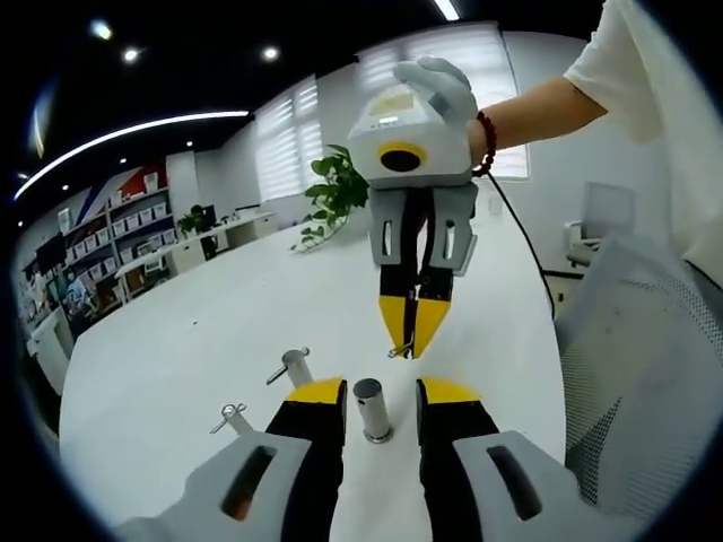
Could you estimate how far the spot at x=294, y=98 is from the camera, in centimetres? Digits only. 274.5
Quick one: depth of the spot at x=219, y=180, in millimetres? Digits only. 4308
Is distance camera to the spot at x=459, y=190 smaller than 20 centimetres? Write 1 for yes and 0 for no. 1
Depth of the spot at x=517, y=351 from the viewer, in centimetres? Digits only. 23.6
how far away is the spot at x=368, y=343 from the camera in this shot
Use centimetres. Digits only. 29.4
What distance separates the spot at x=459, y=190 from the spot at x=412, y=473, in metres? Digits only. 0.211
